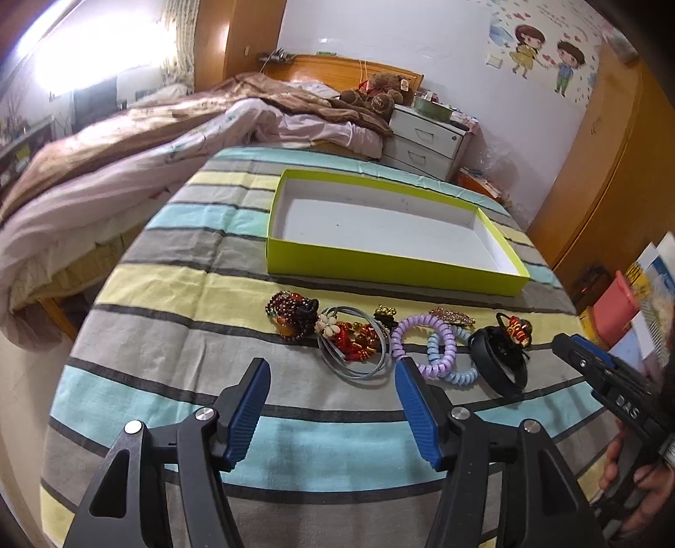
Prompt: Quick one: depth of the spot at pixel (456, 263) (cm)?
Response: Roughly 26.9 centimeters.

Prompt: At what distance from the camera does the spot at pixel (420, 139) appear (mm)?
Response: I'd estimate 1099 millimeters.

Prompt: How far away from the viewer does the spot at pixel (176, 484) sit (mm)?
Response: Around 92 millimeters.

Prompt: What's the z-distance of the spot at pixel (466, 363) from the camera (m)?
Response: I'd say 0.185 meters.

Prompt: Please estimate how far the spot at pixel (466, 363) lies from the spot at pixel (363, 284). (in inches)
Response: Somewhere around 4.3 inches.

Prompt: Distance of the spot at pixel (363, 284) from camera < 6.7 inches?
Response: No

